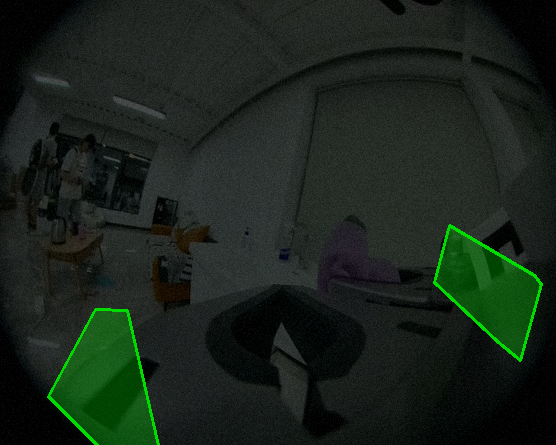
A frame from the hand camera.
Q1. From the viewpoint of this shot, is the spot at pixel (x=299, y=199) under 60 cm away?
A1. no

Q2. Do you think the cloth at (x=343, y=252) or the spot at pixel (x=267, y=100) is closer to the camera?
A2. cloth at (x=343, y=252)

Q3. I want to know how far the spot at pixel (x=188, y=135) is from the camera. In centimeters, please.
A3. 286.5

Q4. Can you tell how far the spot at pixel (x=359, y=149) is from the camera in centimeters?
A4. 82.4

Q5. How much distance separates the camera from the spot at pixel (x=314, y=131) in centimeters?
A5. 108.2

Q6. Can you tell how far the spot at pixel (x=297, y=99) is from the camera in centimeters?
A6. 104.6

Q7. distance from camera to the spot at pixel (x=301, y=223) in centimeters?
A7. 68.0

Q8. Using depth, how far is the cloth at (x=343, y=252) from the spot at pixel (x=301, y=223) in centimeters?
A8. 55.3

